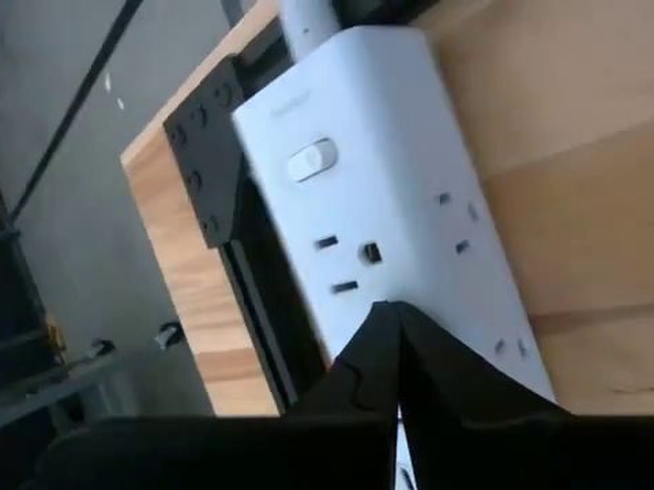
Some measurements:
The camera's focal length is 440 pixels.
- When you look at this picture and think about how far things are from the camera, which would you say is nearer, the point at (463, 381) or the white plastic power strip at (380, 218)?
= point at (463, 381)
